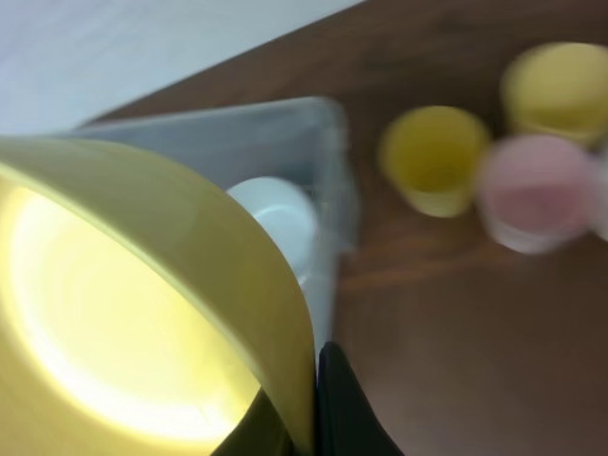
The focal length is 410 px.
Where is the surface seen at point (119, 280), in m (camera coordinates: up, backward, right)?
(-0.016, -0.127, -0.057)

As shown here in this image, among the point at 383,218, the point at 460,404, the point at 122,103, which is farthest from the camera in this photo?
the point at 122,103

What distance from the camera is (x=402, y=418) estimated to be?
34.0 centimetres

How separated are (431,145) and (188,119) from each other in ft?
0.721

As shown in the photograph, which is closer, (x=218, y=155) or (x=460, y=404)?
(x=460, y=404)

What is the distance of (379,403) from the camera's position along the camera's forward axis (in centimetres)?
35.1

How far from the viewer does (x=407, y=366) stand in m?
0.351

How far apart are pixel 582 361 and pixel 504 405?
0.218 ft

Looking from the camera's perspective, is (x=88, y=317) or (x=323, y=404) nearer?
(x=323, y=404)

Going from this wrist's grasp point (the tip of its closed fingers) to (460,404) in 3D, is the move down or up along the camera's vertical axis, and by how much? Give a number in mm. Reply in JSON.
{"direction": "down", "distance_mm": 107}

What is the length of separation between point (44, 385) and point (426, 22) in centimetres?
47.9

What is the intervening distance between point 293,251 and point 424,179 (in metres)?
0.133

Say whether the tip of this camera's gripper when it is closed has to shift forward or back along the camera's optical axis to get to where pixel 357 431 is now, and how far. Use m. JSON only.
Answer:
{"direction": "back", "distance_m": 0.035}

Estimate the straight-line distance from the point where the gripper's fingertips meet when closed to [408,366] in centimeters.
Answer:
28.4

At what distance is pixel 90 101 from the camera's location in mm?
566

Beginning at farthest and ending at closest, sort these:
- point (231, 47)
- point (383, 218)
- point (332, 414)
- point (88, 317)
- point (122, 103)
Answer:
point (122, 103)
point (231, 47)
point (383, 218)
point (88, 317)
point (332, 414)

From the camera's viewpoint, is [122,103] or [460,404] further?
[122,103]

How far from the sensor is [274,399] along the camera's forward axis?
0.218 ft

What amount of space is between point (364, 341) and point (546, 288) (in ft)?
0.518

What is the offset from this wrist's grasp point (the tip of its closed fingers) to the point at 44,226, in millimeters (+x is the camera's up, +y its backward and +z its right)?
(35, -27, -78)

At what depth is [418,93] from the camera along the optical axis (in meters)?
0.429

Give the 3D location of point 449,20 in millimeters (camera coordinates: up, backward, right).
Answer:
(226, -442, 158)

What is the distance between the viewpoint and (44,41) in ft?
1.519

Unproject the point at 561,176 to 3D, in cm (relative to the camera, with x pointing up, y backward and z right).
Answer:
(3.7, -29.0, 18.5)

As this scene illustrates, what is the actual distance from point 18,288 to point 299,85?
41.8 cm

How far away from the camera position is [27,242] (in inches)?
4.88

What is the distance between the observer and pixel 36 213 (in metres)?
0.121
